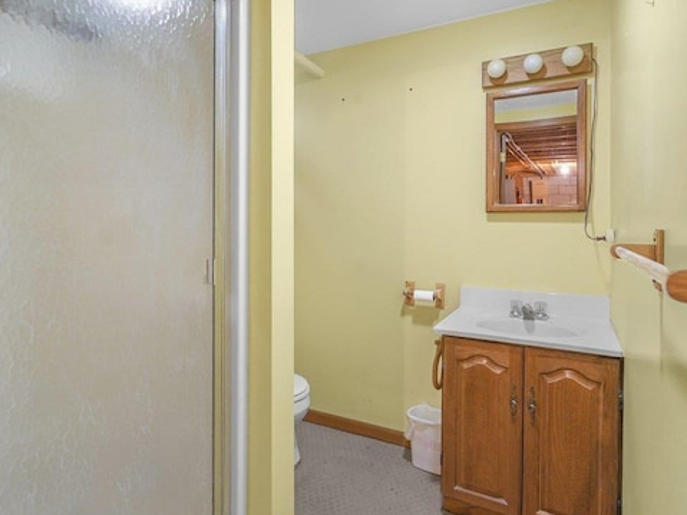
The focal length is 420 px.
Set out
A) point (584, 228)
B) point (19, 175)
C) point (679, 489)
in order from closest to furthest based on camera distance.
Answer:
1. point (679, 489)
2. point (19, 175)
3. point (584, 228)

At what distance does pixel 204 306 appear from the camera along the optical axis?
1457mm

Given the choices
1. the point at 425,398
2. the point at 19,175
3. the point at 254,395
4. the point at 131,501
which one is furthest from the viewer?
the point at 425,398

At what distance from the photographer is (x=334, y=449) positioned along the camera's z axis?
251cm

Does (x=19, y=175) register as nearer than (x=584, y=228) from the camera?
Yes

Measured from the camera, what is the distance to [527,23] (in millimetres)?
2168

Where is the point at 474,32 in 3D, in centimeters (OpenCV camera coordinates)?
(72, -124, 230)

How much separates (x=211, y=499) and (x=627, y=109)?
2007 mm

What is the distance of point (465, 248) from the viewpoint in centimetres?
236

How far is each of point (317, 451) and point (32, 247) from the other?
1976 millimetres

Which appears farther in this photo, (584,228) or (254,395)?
(584,228)

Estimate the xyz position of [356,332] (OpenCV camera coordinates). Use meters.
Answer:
(0.08, 0.48, 2.71)

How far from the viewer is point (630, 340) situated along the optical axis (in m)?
1.41

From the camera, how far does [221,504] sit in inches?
59.8

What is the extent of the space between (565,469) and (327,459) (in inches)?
49.6

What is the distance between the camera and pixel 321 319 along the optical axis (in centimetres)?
284

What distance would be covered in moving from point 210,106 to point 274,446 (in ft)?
4.04

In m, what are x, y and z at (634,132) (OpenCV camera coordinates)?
(0.92, -0.39, 1.31)

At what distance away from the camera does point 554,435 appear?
1682 mm

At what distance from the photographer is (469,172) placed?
2.34 metres

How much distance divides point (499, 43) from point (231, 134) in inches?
62.8

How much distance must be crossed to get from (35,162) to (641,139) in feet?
5.27

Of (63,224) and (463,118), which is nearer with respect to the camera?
(63,224)
